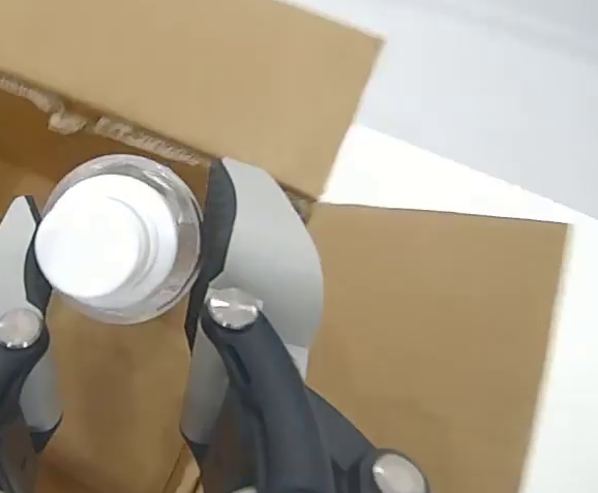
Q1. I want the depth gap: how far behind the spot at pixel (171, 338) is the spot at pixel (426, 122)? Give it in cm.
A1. 94.5 centimeters

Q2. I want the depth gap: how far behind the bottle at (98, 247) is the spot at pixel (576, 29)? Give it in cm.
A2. 150.1 centimeters

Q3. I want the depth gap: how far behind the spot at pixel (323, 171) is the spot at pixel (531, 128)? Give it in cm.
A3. 110.7 centimeters

